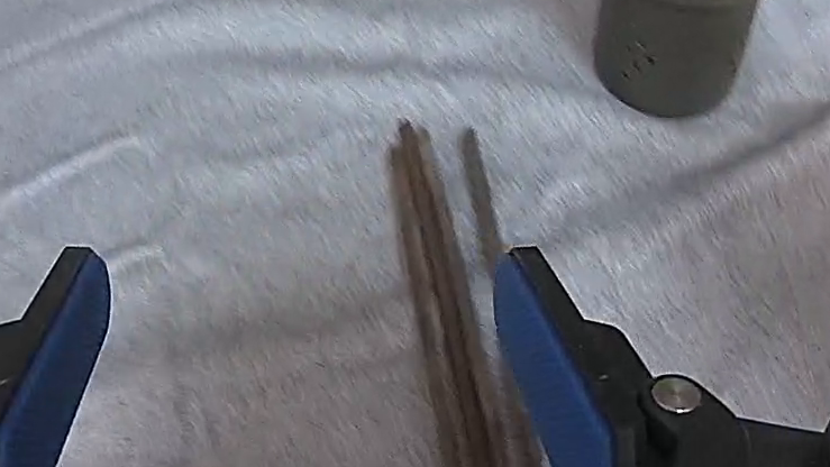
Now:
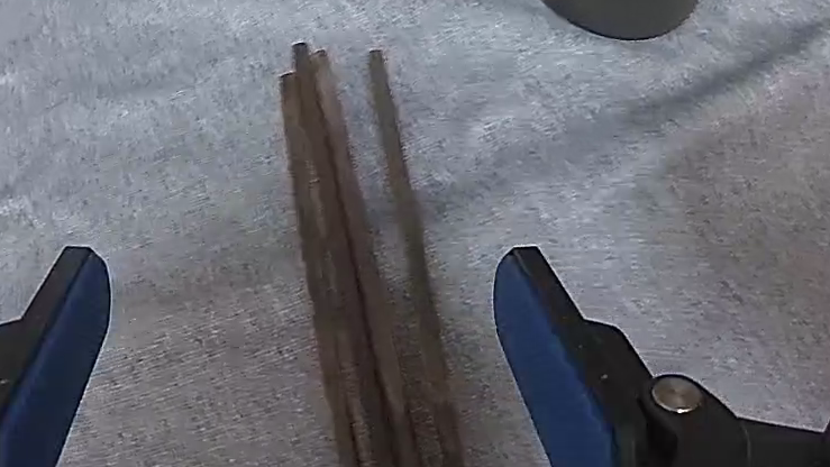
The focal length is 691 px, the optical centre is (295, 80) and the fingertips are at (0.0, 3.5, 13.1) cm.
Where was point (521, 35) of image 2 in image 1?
[587, 115]
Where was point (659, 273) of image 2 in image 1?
[699, 311]
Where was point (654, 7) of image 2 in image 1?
[696, 92]
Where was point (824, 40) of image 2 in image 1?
out of view
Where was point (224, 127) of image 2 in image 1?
[337, 190]
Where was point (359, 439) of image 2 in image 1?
[459, 445]
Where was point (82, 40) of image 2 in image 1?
[203, 111]
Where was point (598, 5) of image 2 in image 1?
[650, 90]
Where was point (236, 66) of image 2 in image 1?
[345, 139]
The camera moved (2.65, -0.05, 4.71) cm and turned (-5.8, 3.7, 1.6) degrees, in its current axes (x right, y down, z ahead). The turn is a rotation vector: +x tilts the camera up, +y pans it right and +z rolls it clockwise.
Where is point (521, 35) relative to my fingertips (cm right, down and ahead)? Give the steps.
In image 1: (587, 115)
Lens distortion: too large to triangulate
Depth by eye ≈ 25.2 cm
Right of the camera ≈ 8.6 cm
Down from the camera ≈ -1.7 cm
From the fingertips = (right, down, depth) - fingertips = (8.6, -1.7, 25.2) - (0.0, 3.5, 13.1) = (8.6, -5.2, 12.1) cm
Between the fingers? no
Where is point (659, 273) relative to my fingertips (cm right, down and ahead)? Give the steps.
In image 1: (699, 311)
Lens distortion: too large to triangulate
Depth by eye ≈ 18.7 cm
Right of the camera ≈ 11.3 cm
Down from the camera ≈ 6.0 cm
From the fingertips = (right, down, depth) - fingertips = (11.3, 6.0, 18.7) - (0.0, 3.5, 13.1) = (11.3, 2.5, 5.6) cm
Between the fingers? no
